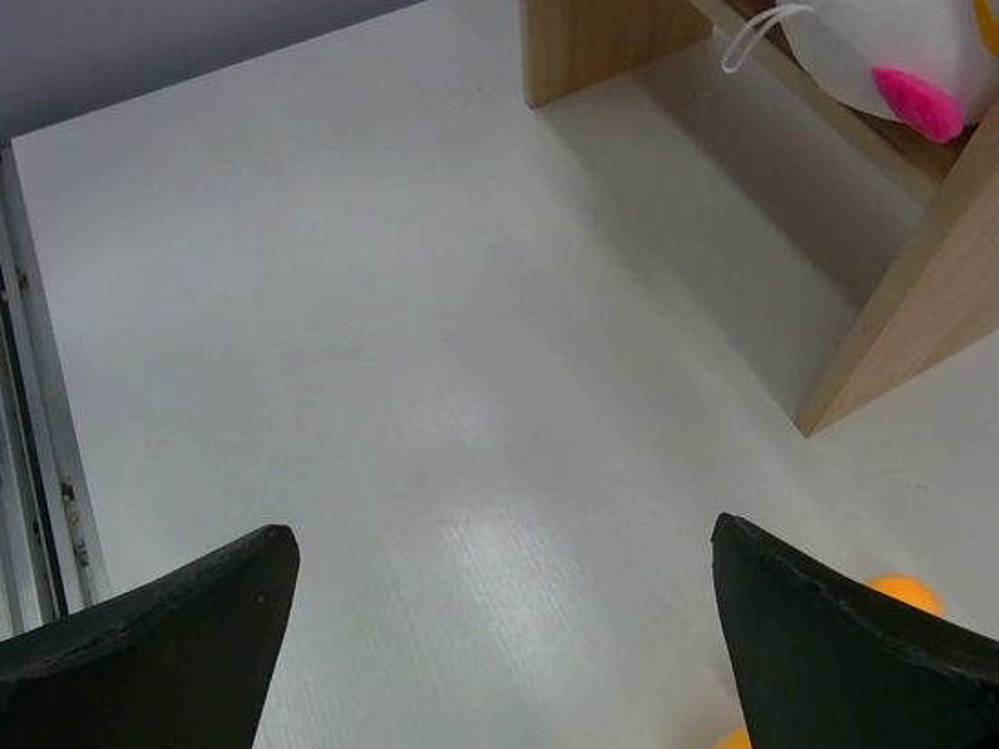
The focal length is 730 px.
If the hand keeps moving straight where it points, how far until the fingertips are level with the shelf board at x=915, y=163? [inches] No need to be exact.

Around 8 inches to go.

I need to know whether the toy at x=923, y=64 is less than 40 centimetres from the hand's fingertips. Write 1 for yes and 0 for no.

1

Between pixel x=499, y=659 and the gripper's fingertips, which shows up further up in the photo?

In the photo, the gripper's fingertips appear further up.

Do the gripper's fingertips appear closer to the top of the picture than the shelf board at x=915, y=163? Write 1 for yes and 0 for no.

0.

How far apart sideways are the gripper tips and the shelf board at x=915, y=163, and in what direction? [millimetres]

174 millimetres to the right or so.

